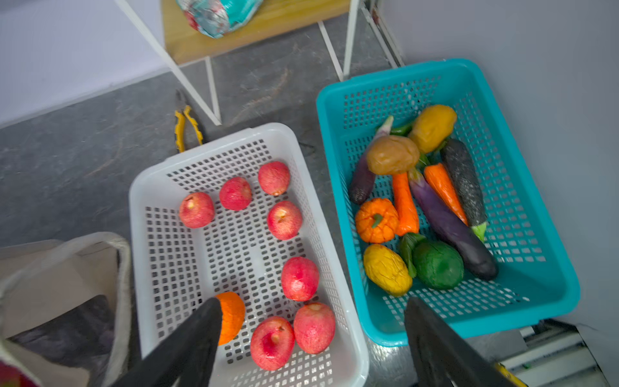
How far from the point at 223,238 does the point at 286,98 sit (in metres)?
0.303

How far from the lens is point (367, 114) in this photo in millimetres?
404

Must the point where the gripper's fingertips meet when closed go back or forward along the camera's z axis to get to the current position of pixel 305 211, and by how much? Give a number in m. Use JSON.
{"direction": "forward", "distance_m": 0.254}

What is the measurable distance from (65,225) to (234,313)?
41.2 cm

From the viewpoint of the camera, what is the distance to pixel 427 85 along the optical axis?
0.372 m

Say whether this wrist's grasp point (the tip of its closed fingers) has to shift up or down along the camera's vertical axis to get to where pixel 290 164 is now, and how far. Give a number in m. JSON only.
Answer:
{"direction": "up", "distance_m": 0.086}

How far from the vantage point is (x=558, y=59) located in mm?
251

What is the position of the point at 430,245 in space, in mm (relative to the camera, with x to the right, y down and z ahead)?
(178, 84, 330)

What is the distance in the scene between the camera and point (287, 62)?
505mm

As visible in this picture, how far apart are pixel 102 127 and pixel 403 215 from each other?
667 millimetres

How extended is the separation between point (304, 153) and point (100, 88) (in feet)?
1.746

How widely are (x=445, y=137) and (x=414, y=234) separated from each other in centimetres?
16.5

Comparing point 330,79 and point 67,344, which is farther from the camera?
point 330,79

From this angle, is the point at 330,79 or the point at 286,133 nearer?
the point at 286,133

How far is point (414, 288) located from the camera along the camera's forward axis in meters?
0.347

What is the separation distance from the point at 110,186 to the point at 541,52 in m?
0.745

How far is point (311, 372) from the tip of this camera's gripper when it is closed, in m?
0.261

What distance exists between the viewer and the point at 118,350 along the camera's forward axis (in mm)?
264

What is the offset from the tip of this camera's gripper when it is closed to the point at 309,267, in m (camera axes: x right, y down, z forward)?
(-0.004, 0.063, 0.230)

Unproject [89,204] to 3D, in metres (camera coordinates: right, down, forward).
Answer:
(-0.461, 0.036, 0.445)

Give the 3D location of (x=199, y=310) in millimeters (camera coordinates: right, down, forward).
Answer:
(-44, 45, 84)

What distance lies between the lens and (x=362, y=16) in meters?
0.525

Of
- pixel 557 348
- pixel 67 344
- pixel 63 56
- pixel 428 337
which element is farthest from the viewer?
pixel 63 56

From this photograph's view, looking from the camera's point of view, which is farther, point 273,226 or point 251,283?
point 251,283

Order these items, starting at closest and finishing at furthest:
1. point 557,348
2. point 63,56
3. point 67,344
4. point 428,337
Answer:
point 428,337, point 67,344, point 557,348, point 63,56

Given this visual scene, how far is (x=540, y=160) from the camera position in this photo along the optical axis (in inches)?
11.84

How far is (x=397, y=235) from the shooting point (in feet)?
1.249
